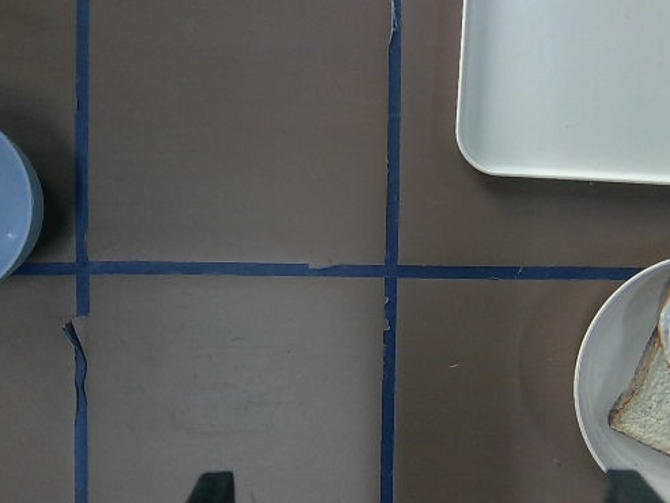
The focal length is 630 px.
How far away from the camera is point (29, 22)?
501 mm

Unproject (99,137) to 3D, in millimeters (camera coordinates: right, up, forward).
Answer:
(-182, 88, 500)

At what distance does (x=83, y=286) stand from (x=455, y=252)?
0.958 ft

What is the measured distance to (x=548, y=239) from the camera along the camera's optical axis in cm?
48.5

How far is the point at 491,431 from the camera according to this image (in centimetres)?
48.9

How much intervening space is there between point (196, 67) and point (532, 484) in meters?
0.42

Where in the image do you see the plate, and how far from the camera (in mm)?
(600, 382), 475 mm

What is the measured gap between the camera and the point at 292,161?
49.3 centimetres

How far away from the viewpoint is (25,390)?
505 mm

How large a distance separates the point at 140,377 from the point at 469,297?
265 mm

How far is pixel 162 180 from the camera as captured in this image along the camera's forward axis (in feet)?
1.63

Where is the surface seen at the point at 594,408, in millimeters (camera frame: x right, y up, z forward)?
(199, -120, 472)

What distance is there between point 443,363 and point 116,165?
0.979 ft

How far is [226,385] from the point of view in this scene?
0.50 m

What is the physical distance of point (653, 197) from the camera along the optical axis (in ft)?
1.58
